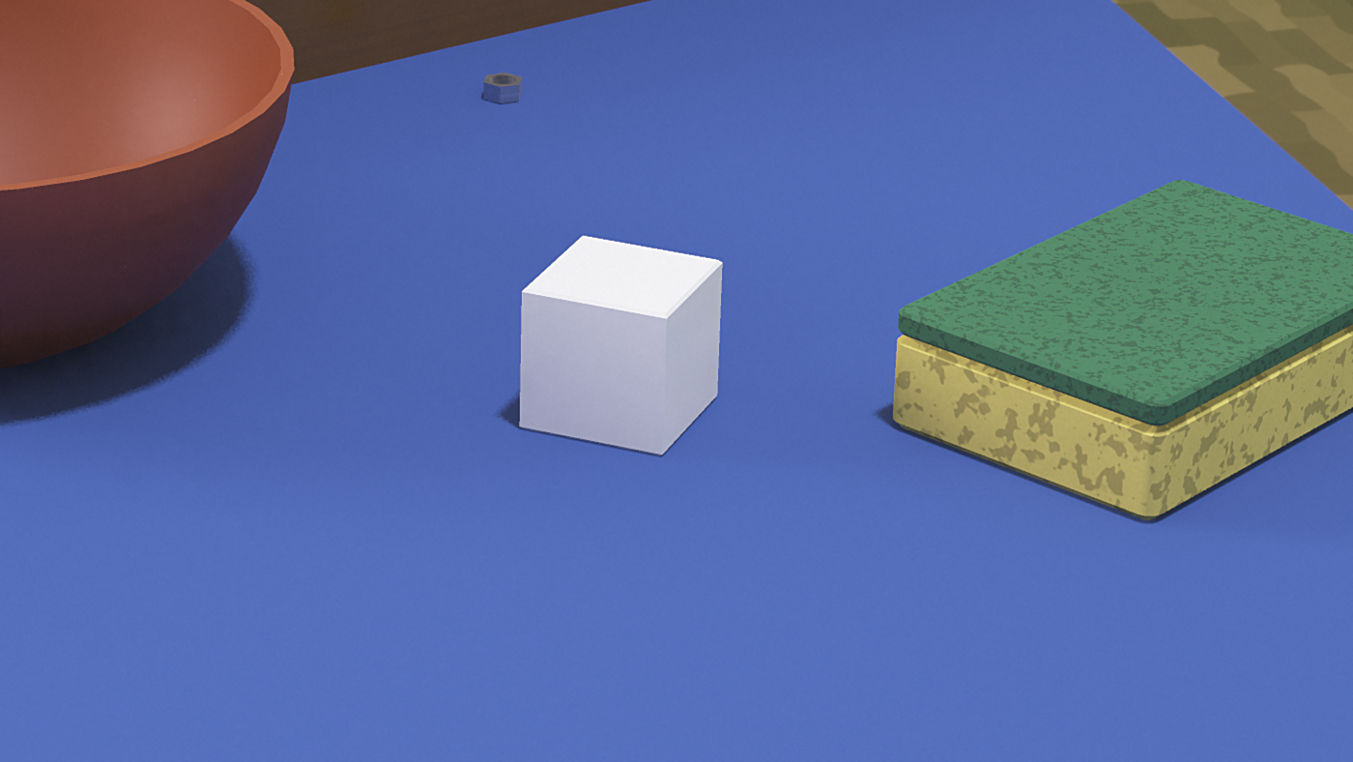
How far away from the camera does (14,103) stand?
1026 mm

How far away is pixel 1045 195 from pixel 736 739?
0.297 metres

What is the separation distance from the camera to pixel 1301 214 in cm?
106.0

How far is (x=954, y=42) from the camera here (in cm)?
116.9

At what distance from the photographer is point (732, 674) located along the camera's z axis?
82.9 cm

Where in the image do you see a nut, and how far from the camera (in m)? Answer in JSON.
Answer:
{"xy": [503, 88], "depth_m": 1.111}

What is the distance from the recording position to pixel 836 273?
40.00 inches

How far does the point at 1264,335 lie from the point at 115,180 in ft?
0.832

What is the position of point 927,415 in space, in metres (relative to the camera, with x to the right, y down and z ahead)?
(0.056, 0.008, 0.928)

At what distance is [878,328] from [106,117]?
0.648 feet

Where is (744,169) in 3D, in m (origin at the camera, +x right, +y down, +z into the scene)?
(0.018, -0.055, 1.076)

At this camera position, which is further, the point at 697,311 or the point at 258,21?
the point at 258,21

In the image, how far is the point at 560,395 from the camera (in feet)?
3.025

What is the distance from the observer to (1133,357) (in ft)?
2.968

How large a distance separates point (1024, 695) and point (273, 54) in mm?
261

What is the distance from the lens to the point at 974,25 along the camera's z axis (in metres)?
1.182

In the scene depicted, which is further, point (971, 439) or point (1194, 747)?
point (971, 439)

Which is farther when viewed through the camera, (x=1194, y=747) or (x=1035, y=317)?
(x=1035, y=317)
